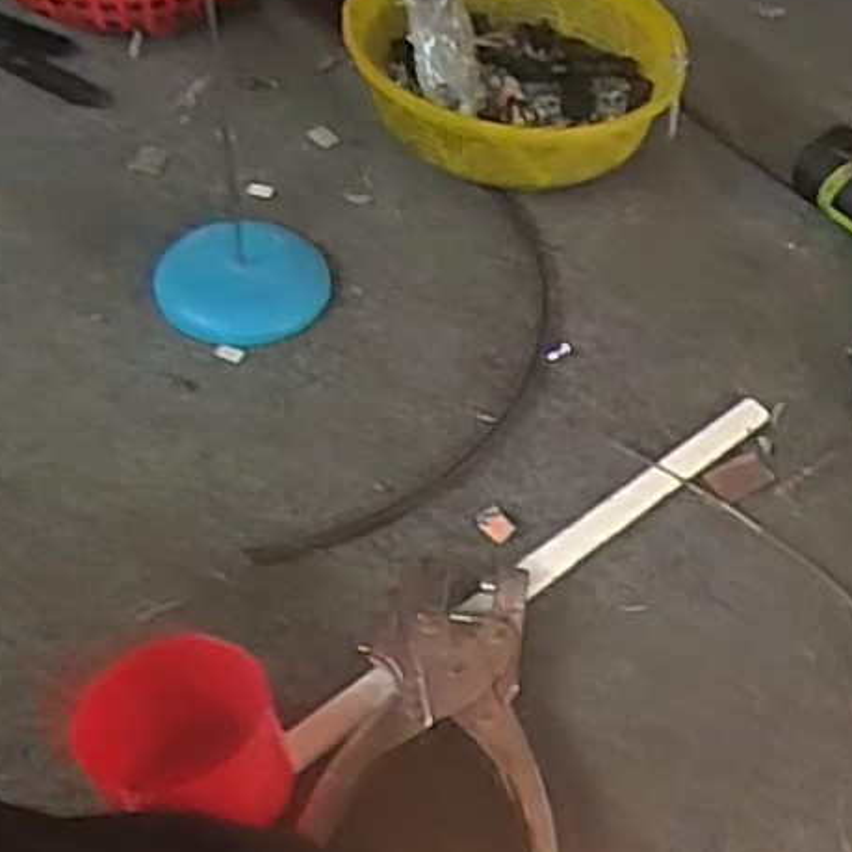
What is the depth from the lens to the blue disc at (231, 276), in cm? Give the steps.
Edges: (150, 284), (333, 284)
Actual size across the view ≈ 9.5 cm
Size in pixels = 333 − 150 = 183 px
Focal length ≈ 1140 px
Distance = focal length × actual size / size in pixels = 1140 × 9.5 / 183 = 59.2 cm
